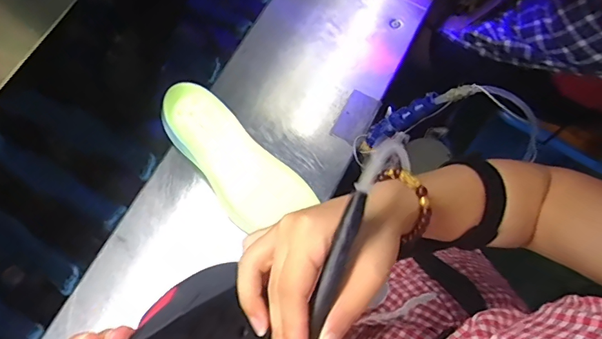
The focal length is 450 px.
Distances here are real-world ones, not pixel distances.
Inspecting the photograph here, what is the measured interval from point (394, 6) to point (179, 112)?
0.41 m

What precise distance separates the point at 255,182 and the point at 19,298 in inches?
16.70

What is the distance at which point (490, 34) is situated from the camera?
0.83 meters

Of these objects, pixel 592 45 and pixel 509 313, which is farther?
pixel 592 45

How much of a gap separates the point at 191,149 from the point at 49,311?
1.185 ft

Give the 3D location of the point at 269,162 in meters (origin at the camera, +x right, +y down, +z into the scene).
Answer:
(-0.043, -0.010, 0.610)

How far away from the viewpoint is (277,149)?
2.130 ft

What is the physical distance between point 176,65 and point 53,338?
1.585 feet

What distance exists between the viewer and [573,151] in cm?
88.9

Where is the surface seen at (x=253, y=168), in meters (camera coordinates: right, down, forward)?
(-0.065, -0.001, 0.608)

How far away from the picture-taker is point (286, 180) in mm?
606

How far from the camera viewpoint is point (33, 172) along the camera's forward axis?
2.233ft

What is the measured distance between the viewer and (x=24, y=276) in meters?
0.69

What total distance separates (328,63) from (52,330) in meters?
0.54

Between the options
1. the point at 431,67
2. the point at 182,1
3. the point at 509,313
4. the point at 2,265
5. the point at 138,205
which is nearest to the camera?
the point at 509,313

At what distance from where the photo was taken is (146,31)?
0.82 m

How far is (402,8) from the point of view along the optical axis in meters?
0.76

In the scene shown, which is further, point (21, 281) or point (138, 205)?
point (21, 281)

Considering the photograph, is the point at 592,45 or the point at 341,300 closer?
the point at 341,300

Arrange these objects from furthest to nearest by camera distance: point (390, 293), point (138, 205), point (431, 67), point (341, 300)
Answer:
point (431, 67)
point (138, 205)
point (390, 293)
point (341, 300)

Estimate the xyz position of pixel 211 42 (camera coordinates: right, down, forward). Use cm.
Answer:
(-16.3, -23.1, 80.8)

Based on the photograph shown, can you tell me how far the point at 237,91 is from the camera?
0.67 m

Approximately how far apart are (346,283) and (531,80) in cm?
73.3
